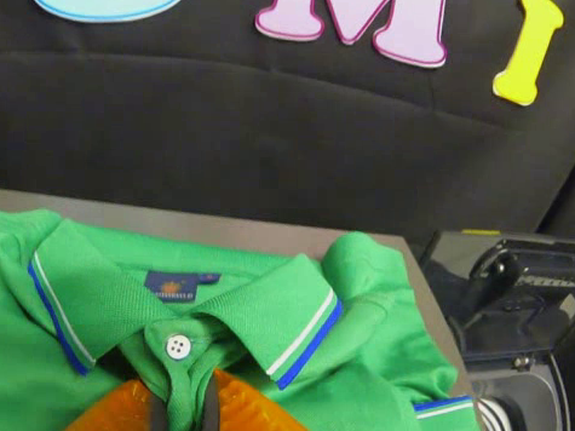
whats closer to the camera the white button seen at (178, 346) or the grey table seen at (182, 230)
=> white button
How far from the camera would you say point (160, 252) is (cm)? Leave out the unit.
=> 20.8
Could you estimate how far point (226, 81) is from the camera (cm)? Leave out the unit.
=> 65.3
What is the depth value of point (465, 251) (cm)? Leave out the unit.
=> 35.2
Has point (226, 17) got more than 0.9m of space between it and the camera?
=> No.
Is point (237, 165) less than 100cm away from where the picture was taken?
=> Yes.
